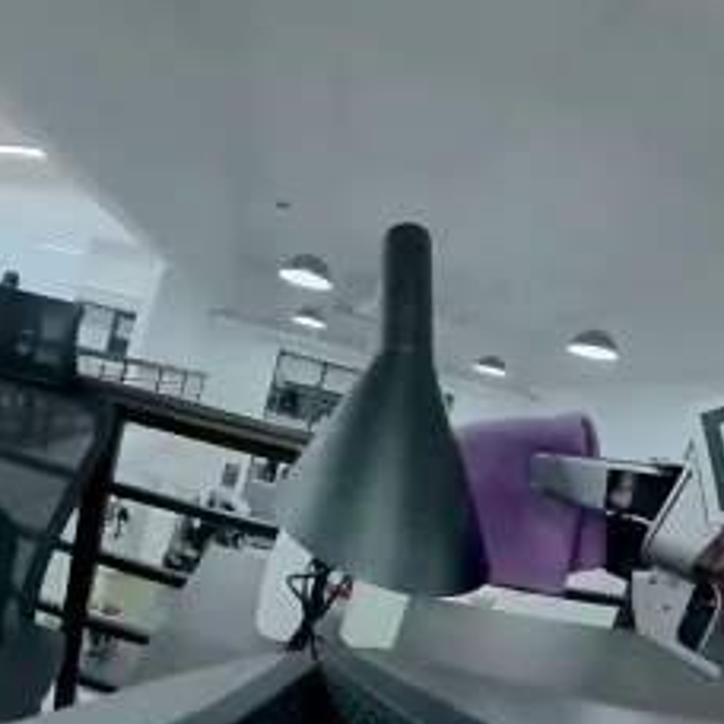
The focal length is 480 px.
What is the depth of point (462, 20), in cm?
229.6
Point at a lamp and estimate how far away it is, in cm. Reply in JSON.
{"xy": [392, 468], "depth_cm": 27.0}
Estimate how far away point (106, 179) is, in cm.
324.1
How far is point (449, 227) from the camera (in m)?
4.635
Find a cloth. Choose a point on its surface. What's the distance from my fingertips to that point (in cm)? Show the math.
Where the fingertips would meet: pixel (359, 625), depth ≈ 11.0 cm
Cloth: pixel (519, 506), depth ≈ 32.1 cm
Forward = object depth − fingertip depth = 32.1 − 11.0 = 21.1 cm
Right of the fingertips ≈ 12.9 cm
Down from the fingertips ≈ 1.8 cm
Distance = √(forward² + right² + down²) = √(21.1² + 12.9² + 1.8²) = 24.8 cm
